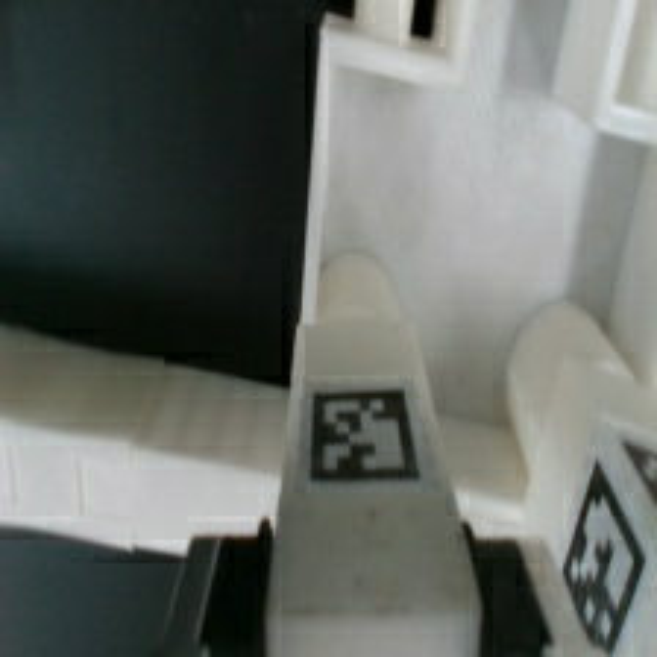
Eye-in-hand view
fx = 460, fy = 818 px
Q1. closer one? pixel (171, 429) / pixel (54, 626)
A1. Pixel (171, 429).

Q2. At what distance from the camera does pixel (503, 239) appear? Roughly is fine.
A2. 15 centimeters.

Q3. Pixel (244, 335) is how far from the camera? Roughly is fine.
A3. 16 centimeters.

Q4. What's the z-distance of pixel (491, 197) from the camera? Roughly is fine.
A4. 14 centimeters.

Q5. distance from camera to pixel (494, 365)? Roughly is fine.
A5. 16 centimeters.

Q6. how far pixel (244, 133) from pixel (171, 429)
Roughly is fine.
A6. 6 centimeters.

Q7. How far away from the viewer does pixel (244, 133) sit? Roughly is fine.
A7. 14 centimeters.

